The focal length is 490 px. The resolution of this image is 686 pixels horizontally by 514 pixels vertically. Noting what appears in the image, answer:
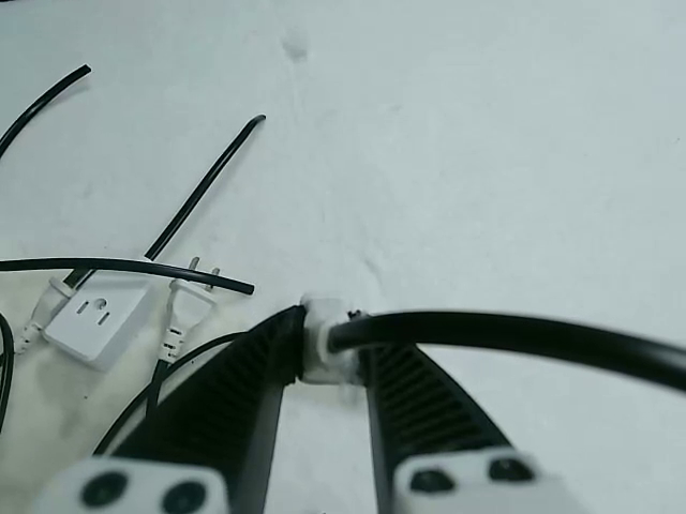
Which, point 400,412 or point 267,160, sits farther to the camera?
point 267,160

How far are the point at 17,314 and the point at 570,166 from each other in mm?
312

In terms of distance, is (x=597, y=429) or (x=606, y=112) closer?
(x=597, y=429)

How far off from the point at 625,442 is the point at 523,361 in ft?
0.174

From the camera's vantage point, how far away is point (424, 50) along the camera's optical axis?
0.341m

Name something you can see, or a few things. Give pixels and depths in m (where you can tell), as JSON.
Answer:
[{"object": "white held plug", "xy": [323, 361]}, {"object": "loose plug", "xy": [184, 305], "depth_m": 0.227}, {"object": "bench", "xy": [482, 161], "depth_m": 0.293}, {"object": "flat socket", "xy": [95, 317], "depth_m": 0.218}]

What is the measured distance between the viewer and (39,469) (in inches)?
8.18

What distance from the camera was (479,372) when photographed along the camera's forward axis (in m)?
0.230

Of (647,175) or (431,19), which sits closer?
(647,175)

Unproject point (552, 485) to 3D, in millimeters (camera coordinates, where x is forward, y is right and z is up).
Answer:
(76, 33, -36)

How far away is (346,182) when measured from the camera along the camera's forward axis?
283mm

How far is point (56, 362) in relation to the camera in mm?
230

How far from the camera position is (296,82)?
1.059 feet

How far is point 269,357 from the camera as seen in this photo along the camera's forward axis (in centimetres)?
11.5

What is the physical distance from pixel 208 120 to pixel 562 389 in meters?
0.248

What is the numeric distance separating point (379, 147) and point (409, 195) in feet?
0.129

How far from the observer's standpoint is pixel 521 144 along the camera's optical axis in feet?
0.984

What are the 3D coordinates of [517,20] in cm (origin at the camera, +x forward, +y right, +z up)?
(35.9, 13.2, 16.9)
